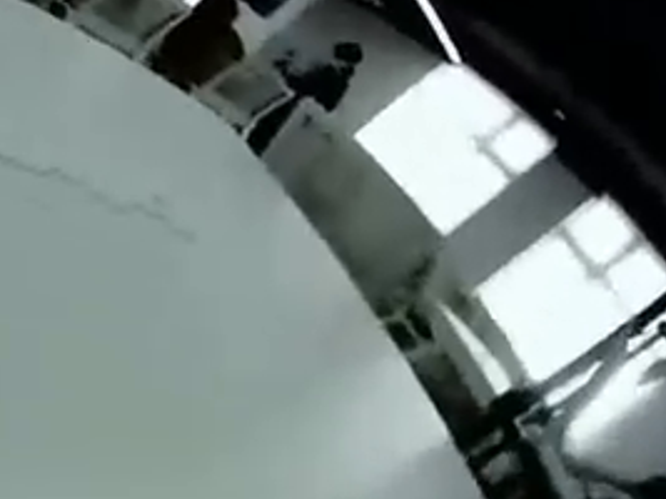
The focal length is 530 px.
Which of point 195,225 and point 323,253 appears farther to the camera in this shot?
point 323,253

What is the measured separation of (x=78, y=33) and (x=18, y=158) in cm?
59.5

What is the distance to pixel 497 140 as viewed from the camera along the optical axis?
505.2 centimetres

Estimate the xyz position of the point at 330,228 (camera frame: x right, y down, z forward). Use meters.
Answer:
(-0.004, -0.044, 1.106)

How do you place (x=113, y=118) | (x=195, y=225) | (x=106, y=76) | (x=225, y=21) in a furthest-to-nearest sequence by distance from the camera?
(x=225, y=21) → (x=106, y=76) → (x=113, y=118) → (x=195, y=225)

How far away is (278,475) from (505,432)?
67.7 centimetres

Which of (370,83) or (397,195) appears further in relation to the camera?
(370,83)

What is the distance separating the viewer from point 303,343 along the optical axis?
48.5cm

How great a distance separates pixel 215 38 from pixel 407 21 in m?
3.436

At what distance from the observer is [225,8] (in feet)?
9.247

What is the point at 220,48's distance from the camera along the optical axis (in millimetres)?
2872

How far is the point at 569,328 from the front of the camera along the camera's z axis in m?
4.321

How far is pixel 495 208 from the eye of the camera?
16.071ft

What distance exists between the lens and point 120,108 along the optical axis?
595mm

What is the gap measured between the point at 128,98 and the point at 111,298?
47.0cm

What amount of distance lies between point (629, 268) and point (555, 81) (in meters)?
1.675

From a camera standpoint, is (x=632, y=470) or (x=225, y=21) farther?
(x=632, y=470)

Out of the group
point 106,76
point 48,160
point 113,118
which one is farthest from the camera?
point 106,76

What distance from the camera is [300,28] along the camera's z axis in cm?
613.2

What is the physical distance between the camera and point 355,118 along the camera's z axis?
557.2 centimetres

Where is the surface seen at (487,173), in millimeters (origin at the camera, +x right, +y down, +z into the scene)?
(1515, -804, 5010)

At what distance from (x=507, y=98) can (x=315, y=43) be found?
7.406 ft

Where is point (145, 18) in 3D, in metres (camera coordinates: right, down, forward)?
(-0.806, -1.193, 2.333)
